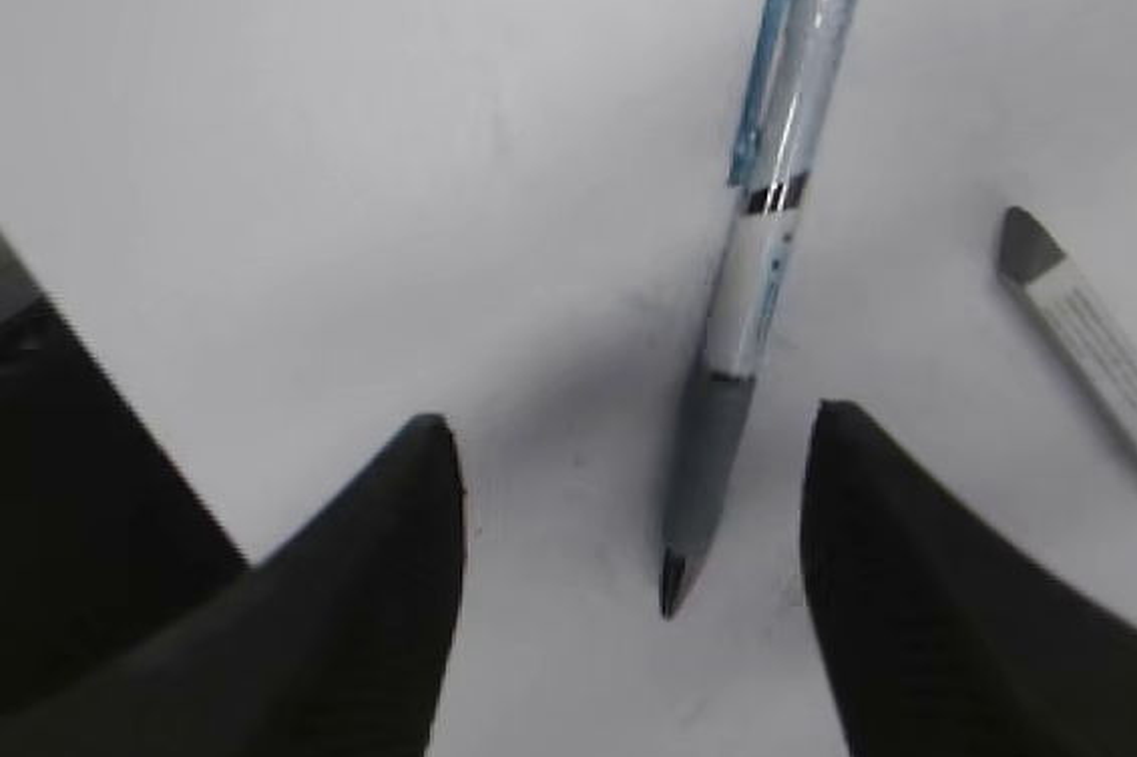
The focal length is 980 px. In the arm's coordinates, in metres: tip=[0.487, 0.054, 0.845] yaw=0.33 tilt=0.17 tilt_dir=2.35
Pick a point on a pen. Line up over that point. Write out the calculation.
Pen: pixel (766, 227)
Where the gripper would land: (657, 320)
Offset right in the picture ~ 0.019 m
Offset up in the picture ~ 0.020 m
Picture right, in the arm's axes = (cos(yaw), sin(yaw)) = (cos(0.33), sin(0.33)) = (0.946, 0.324)
Picture up, in the arm's axes = (-sin(yaw), cos(yaw)) = (-0.324, 0.946)
Move = offset right * picture right + offset up * picture up = 0.019 * (0.946, 0.324) + 0.020 * (-0.324, 0.946) = (0.011, 0.025) m
Goal = tip + move = (0.487, 0.054) + (0.011, 0.025) = (0.498, 0.079) m
Distance to move = sqrt(0.011**2 + 0.025**2) = 0.027 m
Already lined up (within 0.02 m)? 0.027 >= 0.02, so no
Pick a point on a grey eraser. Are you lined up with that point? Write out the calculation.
Grey eraser: pixel (1103, 362)
Where the gripper would land: (657, 320)
Offset right in the picture ~ 0.082 m
Offset up in the picture ~ -0.006 m
Picture right, in the arm's axes = (cos(yaw), sin(yaw)) = (cos(0.33), sin(0.33)) = (0.946, 0.324)
Picture up, in the arm's axes = (-sin(yaw), cos(yaw)) = (-0.324, 0.946)
Move = offset right * picture right + offset up * picture up = 0.082 * (0.946, 0.324) + (-0.006) * (-0.324, 0.946) = (0.080, 0.021) m
Goal = tip + move = (0.487, 0.054) + (0.080, 0.021) = (0.567, 0.075) m
Distance to move = sqrt(0.080**2 + 0.021**2) = 0.083 m
Lined up (within 0.02 m)? 0.083 >= 0.02, so no
